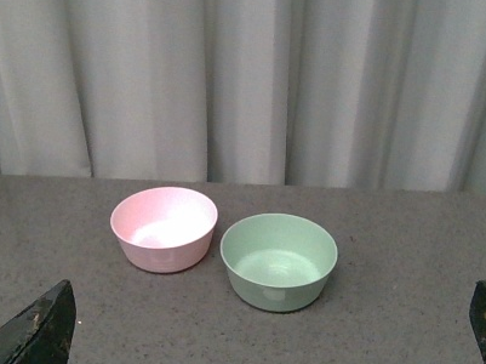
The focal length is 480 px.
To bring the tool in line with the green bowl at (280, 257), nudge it right.
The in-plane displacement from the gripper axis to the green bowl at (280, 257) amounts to 5.4 centimeters right and 27.3 centimeters down.
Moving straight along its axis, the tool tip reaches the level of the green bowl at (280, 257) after 35.4 centimeters.
